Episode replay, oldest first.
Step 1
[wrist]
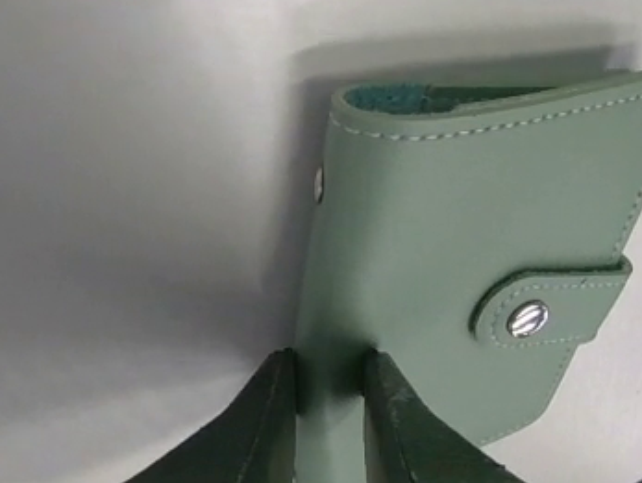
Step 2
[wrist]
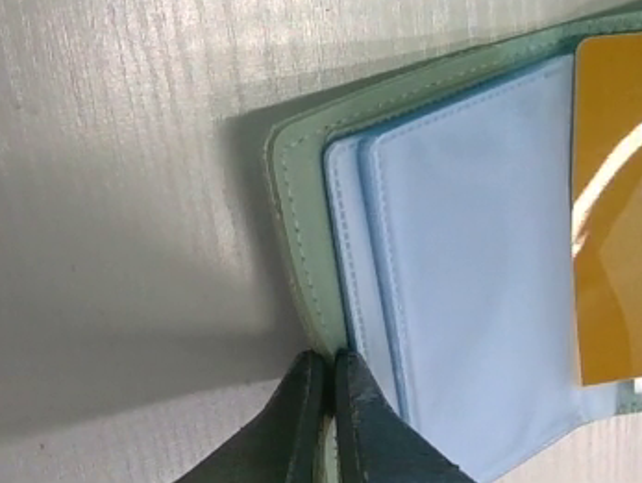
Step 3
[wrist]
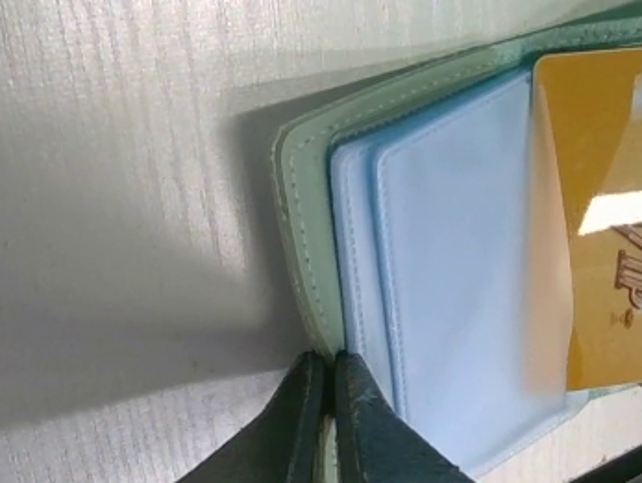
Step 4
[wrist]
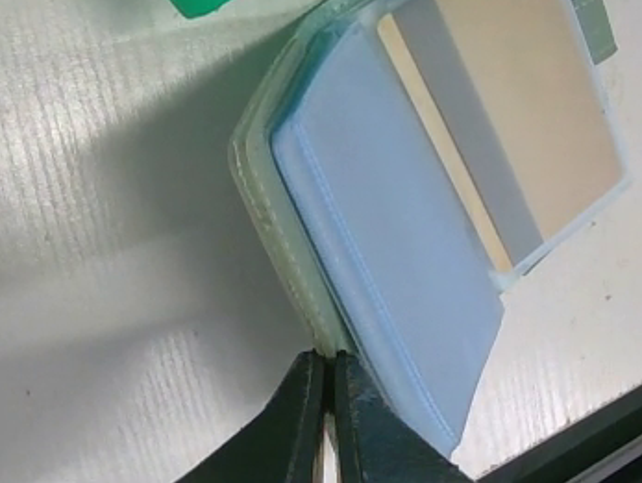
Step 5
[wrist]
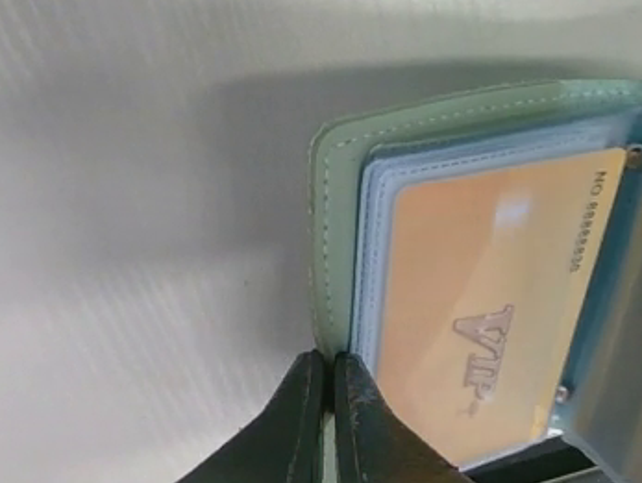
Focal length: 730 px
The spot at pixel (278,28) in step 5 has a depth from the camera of 0.16 m.
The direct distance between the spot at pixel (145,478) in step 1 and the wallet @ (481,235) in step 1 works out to 0.08 m.
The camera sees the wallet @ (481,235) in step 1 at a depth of 0.13 m.
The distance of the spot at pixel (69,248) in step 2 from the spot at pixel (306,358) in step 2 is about 0.05 m.
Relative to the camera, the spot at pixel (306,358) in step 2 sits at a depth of 0.14 m.
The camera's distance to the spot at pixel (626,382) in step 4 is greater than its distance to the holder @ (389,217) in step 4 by 0.11 m.
